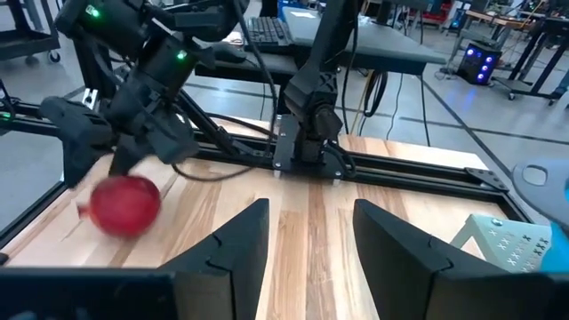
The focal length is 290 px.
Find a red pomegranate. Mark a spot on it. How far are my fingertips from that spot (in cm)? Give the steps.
Where the fingertips would meet: pixel (313, 210), depth: about 10.9 cm
Red pomegranate: pixel (121, 209), depth: about 33.9 cm
Ahead = object depth - fingertip depth = 33.9 - 10.9 = 23.0 cm
Right of the fingertips: about -20.4 cm
Down from the fingertips: about 3.8 cm
Total distance = sqrt(ahead^2 + right^2 + down^2) = sqrt(23.0^2 + (-20.4)^2 + 3.8^2) = 31.0 cm
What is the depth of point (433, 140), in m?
2.475
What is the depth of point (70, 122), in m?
0.261
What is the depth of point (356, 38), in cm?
42.7
